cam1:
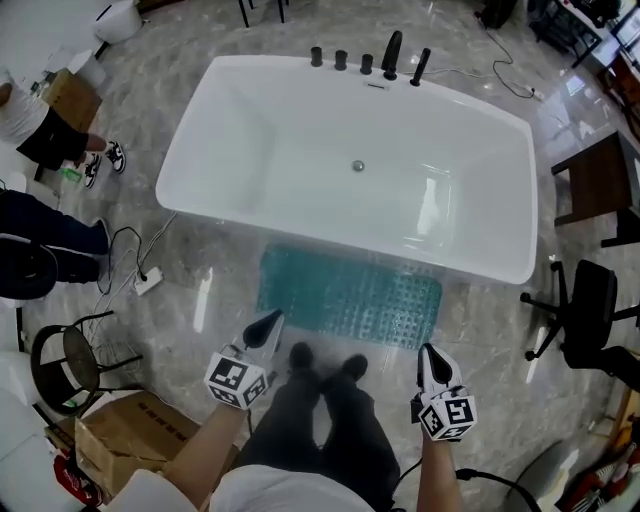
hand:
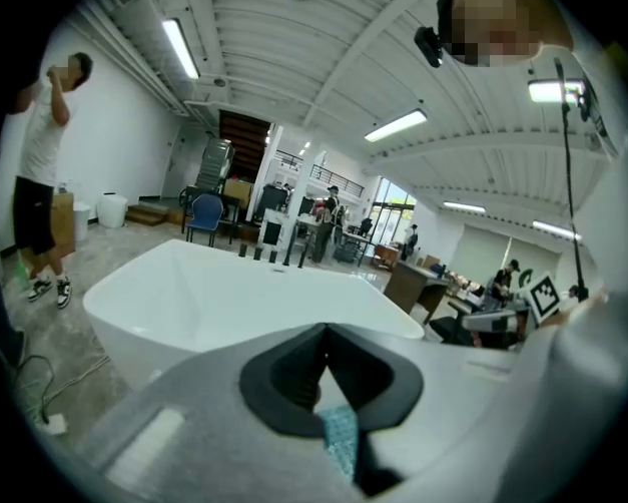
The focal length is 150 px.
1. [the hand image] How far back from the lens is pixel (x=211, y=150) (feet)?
10.2 ft
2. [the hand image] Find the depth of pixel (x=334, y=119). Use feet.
9.7 ft
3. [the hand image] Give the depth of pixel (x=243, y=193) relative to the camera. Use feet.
11.6 ft
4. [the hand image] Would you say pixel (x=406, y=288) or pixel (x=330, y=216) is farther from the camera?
pixel (x=330, y=216)
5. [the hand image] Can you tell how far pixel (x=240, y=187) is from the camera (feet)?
11.3 ft
